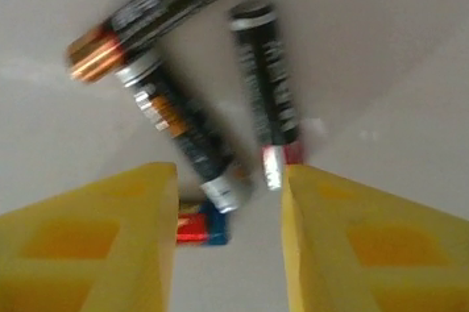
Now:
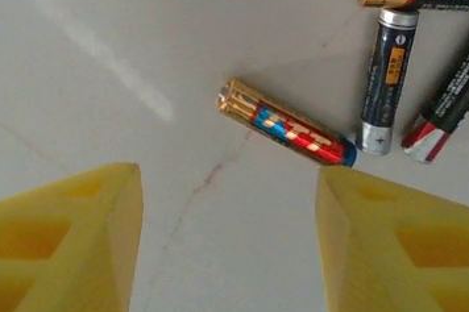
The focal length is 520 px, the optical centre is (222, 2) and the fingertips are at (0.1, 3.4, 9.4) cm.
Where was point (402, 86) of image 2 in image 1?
[207, 124]
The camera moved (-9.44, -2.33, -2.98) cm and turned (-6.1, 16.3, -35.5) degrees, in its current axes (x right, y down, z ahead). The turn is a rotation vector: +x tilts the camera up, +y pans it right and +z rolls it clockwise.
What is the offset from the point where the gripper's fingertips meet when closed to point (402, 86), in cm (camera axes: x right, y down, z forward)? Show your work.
Same point in image 1: (207, 124)
Lens distortion: small
Corrected for the turn = (207, 124) rotated by (6.1, -16.3, 35.5) degrees = (8, -3)
Disparity in x = 8 - 402 = -394 px
Pixels from centre = 8 - 222 = -214 px
Depth = (focal length × move right - pixels from centre × move ahead) / disparity = (520 × (-9.44) - (-214) × (-2.98)) / (-394) = (-4908.8 - 637.72) / (-394) = -5546.52 / (-394) = 14.1 cm
Right of the camera = (x - centre x) × depth / focal length = (402 - 222) × 14.1 / 520 = 4.9 cm
Down from the camera = (y - centre y) × depth / focal length = (86 - 2) × 14.1 / 520 = 2.3 cm
From the fingertips = (right, down, depth) - fingertips = (4.9, 2.3, 14.1) - (0.1, 3.4, 9.4) = (4.8, -1.1, 4.7) cm
Is that point where the fingertips would close? no
